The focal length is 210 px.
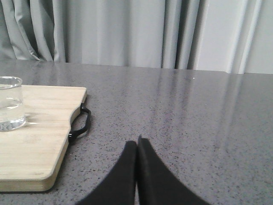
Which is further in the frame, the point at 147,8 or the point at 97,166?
the point at 147,8

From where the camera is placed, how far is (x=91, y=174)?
0.236m

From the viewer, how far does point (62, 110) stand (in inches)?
13.70

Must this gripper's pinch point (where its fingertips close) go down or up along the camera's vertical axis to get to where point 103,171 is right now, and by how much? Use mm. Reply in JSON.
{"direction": "down", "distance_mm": 53}

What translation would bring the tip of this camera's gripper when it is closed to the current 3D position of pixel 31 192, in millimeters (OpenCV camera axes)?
(-105, 61, 89)

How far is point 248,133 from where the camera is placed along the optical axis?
35.8cm

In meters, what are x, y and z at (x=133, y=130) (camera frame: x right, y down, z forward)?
(-0.007, 0.053, 0.339)

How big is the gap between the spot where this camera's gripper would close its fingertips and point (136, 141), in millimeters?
195

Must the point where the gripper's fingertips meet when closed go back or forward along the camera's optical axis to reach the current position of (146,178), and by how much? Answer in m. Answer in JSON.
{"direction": "back", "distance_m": 0.040}

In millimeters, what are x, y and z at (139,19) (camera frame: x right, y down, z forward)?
(5, -270, 722)

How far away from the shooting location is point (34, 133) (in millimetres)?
275

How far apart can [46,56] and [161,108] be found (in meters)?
0.515

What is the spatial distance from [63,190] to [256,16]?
769 mm

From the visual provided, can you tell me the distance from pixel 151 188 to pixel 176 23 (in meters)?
0.720

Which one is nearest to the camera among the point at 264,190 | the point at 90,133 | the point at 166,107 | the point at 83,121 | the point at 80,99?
the point at 264,190

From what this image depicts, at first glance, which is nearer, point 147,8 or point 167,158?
point 167,158

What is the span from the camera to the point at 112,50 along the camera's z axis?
0.757 metres

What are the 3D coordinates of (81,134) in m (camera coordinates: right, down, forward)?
(-0.085, 0.055, 0.315)

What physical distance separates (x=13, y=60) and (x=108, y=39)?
32.6cm

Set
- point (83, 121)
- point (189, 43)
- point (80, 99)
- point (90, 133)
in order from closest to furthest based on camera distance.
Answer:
point (90, 133)
point (83, 121)
point (80, 99)
point (189, 43)

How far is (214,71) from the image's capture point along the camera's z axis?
0.788 meters

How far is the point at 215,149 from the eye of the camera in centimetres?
30.6

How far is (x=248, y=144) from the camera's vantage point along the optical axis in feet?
1.063

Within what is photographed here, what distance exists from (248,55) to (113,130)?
63.7cm

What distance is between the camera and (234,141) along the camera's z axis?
1.080 feet

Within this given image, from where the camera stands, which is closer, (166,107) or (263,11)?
(166,107)

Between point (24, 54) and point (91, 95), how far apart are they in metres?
0.428
